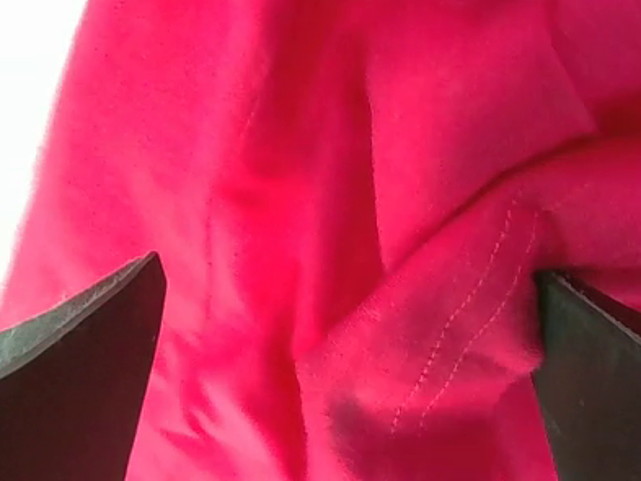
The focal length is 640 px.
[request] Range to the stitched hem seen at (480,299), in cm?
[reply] 12.7
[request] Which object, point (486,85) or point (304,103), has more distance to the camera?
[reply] point (304,103)
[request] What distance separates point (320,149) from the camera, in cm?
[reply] 14.5
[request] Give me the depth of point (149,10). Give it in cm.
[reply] 14.8
